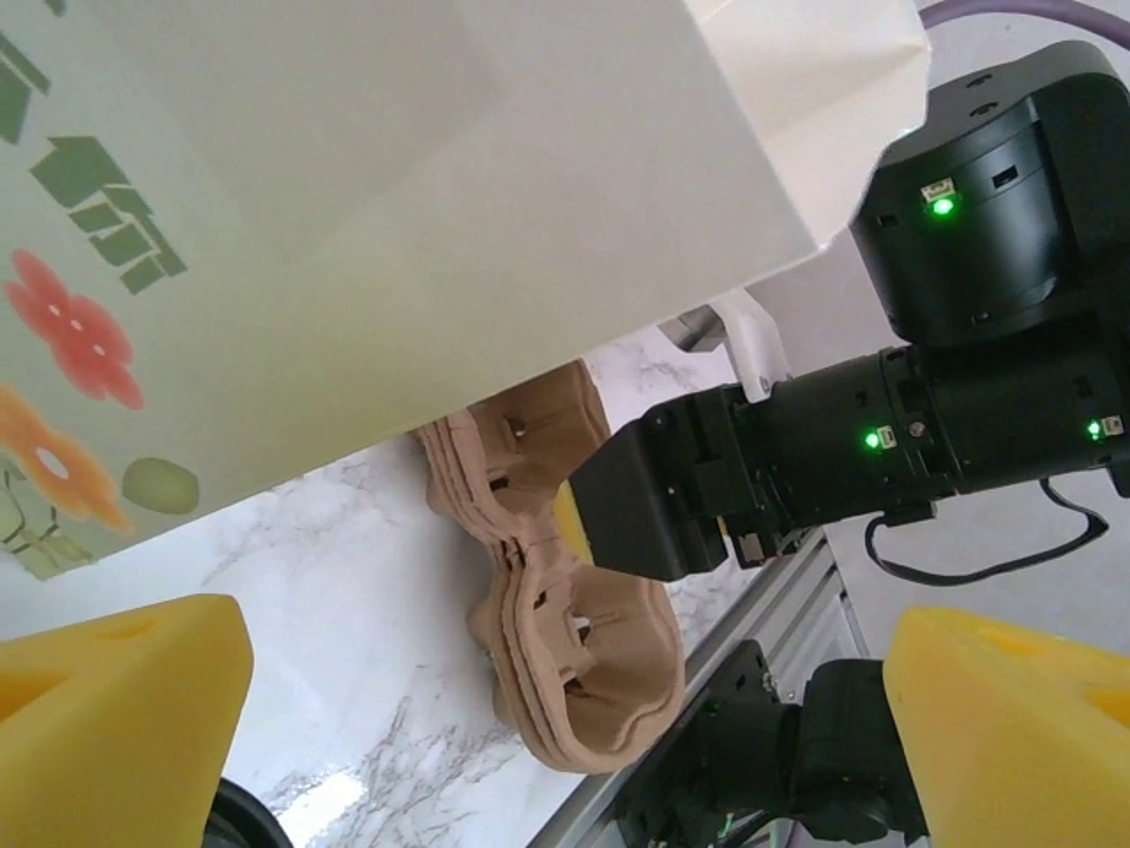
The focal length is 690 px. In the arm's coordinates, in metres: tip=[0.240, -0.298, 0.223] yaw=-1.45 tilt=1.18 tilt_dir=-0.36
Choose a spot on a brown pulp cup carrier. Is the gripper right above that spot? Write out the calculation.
Brown pulp cup carrier: at (583, 640)
Going straight down, the gripper lands at: (92, 691)
Error right in the picture ≈ 0.208 m
Error up in the picture ≈ 0.036 m
Picture right, in the arm's axes = (cos(yaw), sin(yaw)) = (cos(-1.45), sin(-1.45)) = (0.121, -0.993)
Picture up, in the arm's axes = (-sin(yaw), cos(yaw)) = (0.993, 0.121)
Move = error right × picture right + error up × picture up = 0.208 × (0.121, -0.993) + 0.036 × (0.993, 0.121) = (0.061, -0.202) m
Goal = tip + move = (0.240, -0.298) + (0.061, -0.202) = (0.301, -0.500) m
Length of the move = √(0.061² + (-0.202)²) = 0.211 m
Lined up (within 0.02 m)? 0.211 ≥ 0.02, so no
